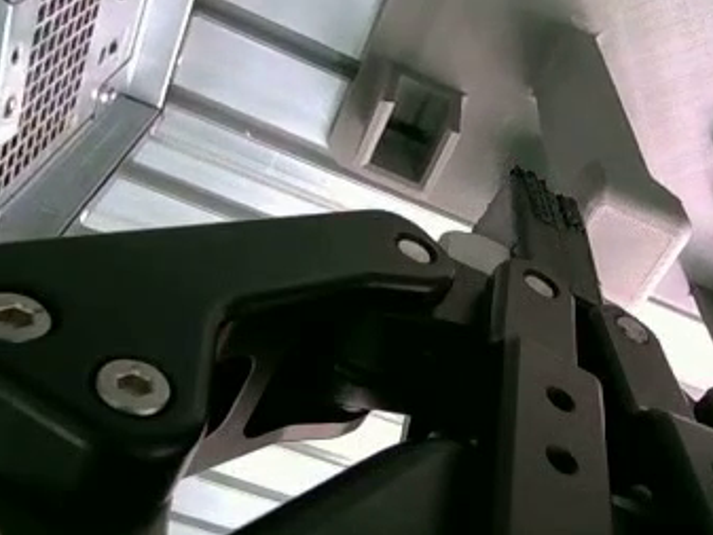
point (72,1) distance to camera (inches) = 9.2
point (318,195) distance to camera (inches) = 14.4
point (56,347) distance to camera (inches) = 3.1
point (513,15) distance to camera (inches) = 12.1
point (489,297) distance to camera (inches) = 4.8
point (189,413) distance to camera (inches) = 3.1
